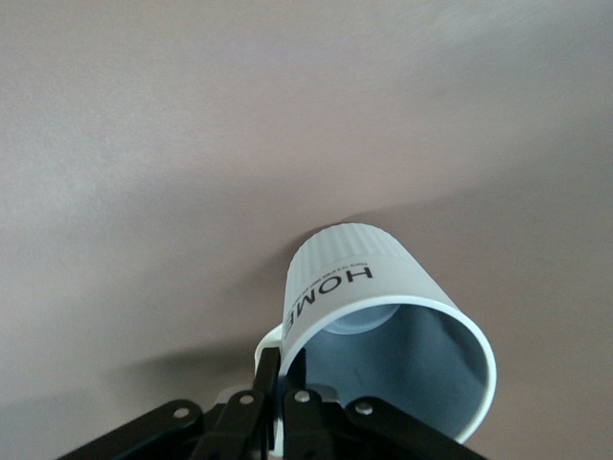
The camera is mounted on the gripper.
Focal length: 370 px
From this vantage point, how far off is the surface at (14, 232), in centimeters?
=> Maybe 23.9 centimeters.
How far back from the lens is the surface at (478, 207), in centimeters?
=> Somewhere near 23.7 centimeters.
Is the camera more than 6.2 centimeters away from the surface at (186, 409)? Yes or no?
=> yes
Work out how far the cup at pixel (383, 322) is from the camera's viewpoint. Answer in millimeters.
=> Roughly 234 millimeters from the viewpoint.
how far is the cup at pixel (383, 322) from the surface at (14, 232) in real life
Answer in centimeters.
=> approx 24.6 centimeters
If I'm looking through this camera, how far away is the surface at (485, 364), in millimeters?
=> The camera is 145 millimeters from the surface at (485, 364).
